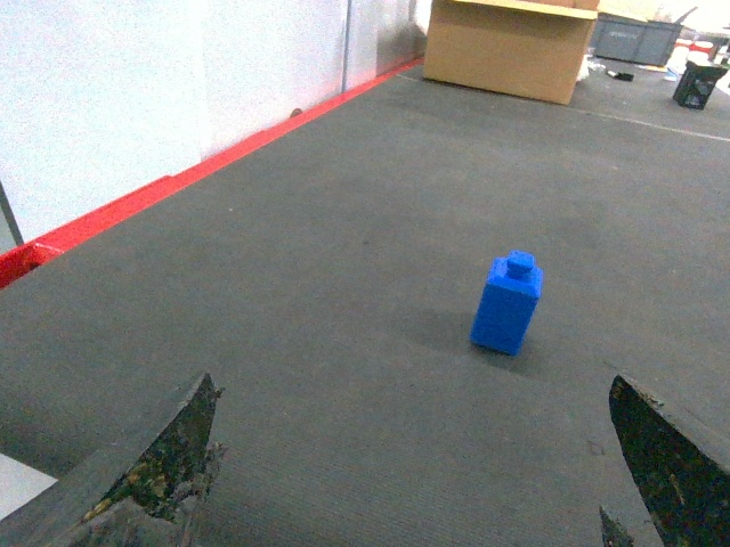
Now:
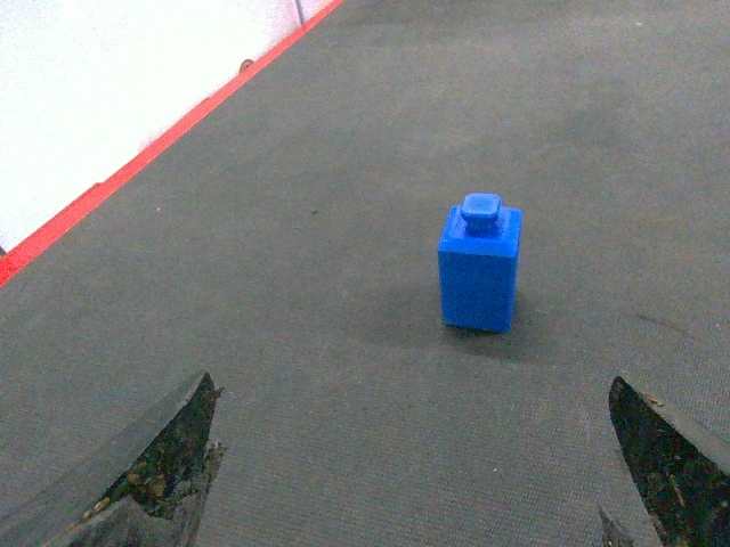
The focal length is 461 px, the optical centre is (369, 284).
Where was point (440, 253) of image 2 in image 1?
[486, 285]
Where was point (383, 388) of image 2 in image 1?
[425, 374]
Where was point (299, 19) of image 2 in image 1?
[341, 88]
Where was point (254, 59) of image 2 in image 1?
[303, 110]
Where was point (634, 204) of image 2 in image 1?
[606, 292]
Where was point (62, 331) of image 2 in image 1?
[154, 284]
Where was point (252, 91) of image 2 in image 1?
[305, 136]
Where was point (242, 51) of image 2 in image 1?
[297, 101]
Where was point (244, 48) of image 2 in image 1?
[299, 99]
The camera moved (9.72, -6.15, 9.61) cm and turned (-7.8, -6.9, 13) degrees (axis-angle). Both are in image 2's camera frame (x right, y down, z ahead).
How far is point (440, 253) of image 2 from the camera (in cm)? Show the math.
In image 1: (486, 285)
Lens distortion: small
With the camera's turn undone = (486, 285) rotated by (7.8, 6.9, -13) degrees = (539, 187)
Parallax in x = 539 - 440 = 99 px
Pixels from centre = 539 - 369 = 170 px
Depth = (focal length * move right - pixels from centre * move ahead) / parallax = (461 * 9.72 - 170 * 9.61) / 99 = (4480.92 - 1633.7) / 99 = 2847.22 / 99 = 28.8 cm
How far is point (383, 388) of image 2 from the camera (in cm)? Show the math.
In image 1: (425, 374)
Lens distortion: small
With the camera's turn undone = (425, 374) rotated by (7.8, 6.9, -13) degrees = (493, 291)
Parallax in x = 493 - 383 = 110 px
Pixels from centre = 493 - 369 = 124 px
Depth = (focal length * move right - pixels from centre * move ahead) / parallax = (461 * 9.72 - 124 * 9.61) / 110 = (4480.92 - 1191.64) / 110 = 3289.28 / 110 = 29.9 cm
